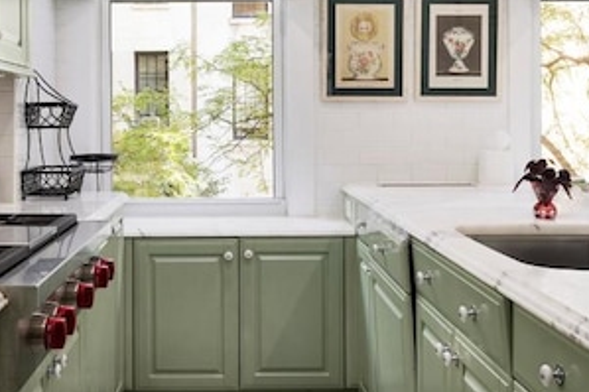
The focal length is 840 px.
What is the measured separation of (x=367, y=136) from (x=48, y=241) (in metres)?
2.22

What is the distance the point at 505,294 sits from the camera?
68.8 inches

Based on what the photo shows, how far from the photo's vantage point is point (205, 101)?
4113mm

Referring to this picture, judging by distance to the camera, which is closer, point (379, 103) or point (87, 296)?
point (87, 296)

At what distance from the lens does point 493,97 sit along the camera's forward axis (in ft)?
13.5

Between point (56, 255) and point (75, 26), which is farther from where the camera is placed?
point (75, 26)

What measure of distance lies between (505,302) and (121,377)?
212 cm

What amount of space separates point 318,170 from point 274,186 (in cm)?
26

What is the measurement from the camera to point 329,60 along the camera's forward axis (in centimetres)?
404

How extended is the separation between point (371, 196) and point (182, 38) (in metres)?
1.31

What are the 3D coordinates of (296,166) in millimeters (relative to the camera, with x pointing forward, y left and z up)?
(4055, -5, 143)

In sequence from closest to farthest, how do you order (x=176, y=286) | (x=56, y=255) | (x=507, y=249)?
(x=56, y=255) < (x=507, y=249) < (x=176, y=286)

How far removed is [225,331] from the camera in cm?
359

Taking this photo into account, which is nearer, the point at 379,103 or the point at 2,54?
the point at 2,54

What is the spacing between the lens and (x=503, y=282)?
5.71ft

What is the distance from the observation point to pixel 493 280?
178cm

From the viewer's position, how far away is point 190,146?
163 inches

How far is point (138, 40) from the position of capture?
4077mm

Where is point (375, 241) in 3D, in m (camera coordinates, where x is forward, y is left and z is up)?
(3.21, -0.29, -0.17)

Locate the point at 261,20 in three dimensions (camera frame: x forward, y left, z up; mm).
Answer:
(4145, 167, 869)

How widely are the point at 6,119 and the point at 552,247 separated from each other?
6.58 feet

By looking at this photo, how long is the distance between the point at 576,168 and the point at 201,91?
1.87 meters

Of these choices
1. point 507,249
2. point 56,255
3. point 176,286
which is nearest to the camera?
point 56,255
